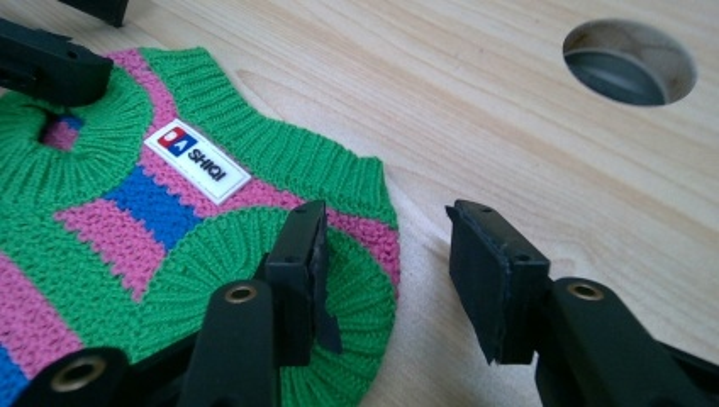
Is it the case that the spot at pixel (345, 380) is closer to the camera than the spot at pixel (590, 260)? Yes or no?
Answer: yes
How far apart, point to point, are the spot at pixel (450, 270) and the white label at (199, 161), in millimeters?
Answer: 79 mm
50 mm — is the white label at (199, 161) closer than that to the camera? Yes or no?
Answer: no
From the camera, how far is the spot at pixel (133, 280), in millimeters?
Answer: 90 mm
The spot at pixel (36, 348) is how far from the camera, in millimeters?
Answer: 83 mm
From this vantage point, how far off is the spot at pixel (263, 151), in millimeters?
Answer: 111 mm
